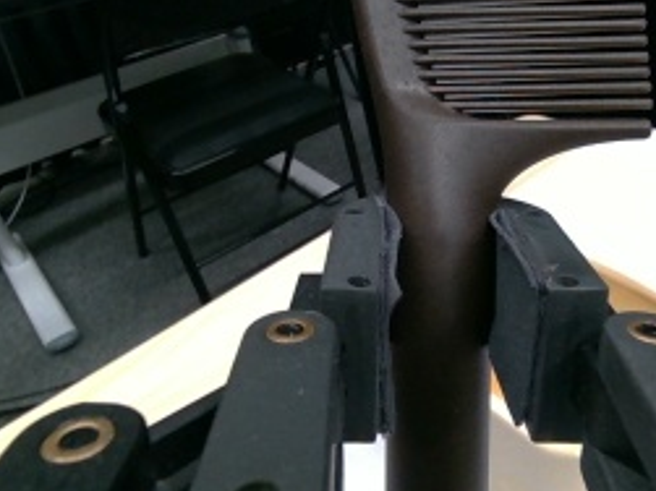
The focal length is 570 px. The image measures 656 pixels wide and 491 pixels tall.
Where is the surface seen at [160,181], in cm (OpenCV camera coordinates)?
(-29.7, -11.6, 107.1)

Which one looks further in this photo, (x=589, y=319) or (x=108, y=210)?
(x=108, y=210)

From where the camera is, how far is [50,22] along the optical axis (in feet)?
5.46

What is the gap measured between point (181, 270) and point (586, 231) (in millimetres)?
1219

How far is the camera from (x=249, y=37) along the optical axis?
5.308 feet

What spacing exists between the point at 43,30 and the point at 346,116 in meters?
1.00

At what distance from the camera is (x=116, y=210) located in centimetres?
173.8

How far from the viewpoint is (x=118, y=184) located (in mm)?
1853

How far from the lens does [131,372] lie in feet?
1.22

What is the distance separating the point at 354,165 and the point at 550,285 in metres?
1.20

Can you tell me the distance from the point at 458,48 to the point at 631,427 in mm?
65

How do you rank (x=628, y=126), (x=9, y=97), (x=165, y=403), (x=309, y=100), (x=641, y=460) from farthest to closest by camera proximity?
(x=9, y=97)
(x=309, y=100)
(x=165, y=403)
(x=628, y=126)
(x=641, y=460)

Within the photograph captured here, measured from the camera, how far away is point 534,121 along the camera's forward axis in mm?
91

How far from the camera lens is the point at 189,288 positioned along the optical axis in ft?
4.64

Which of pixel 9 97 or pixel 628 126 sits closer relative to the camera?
pixel 628 126

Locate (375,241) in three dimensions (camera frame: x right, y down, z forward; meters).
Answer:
(0.007, -0.001, 0.087)

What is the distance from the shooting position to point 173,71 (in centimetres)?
148.6

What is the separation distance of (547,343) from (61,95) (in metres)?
1.61

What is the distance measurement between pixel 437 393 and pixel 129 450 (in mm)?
52

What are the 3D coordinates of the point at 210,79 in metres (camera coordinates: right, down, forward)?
(-0.254, -0.367, 1.295)

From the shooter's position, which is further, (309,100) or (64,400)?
(309,100)

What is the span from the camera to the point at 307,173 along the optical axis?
5.512 feet

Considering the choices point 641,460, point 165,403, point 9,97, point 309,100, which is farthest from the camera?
point 9,97
